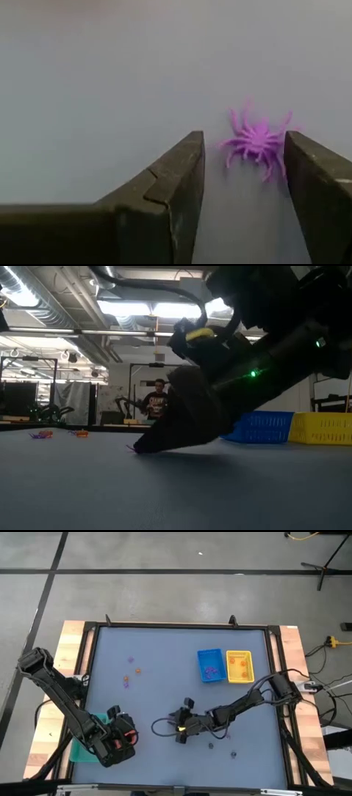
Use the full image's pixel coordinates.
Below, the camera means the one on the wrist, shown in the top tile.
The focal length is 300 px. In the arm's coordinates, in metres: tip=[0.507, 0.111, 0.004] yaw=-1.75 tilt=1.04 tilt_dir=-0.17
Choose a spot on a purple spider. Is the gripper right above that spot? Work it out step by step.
Purple spider: pixel (256, 143)
Where the gripper would land: (242, 151)
Error right in the image ≈ 0.006 m
Error up in the image ≈ 0.003 m
Image right, in the arm's axes = (cos(yaw), sin(yaw)) = (cos(-1.75), sin(-1.75)) = (-0.178, -0.984)
Image up, in the arm's axes = (-sin(yaw), cos(yaw)) = (0.984, -0.178)
Move = error right × image right + error up × image up = 0.006 × (-0.178, -0.984) + 0.003 × (0.984, -0.178) = (0.002, -0.006) m
Goal = tip + move = (0.507, 0.111) + (0.002, -0.006) = (0.509, 0.105) m
Distance to move = √(0.002² + (-0.006)²) = 0.006 m
Lined up (within 0.02 m)? 0.006 < 0.02, so yes
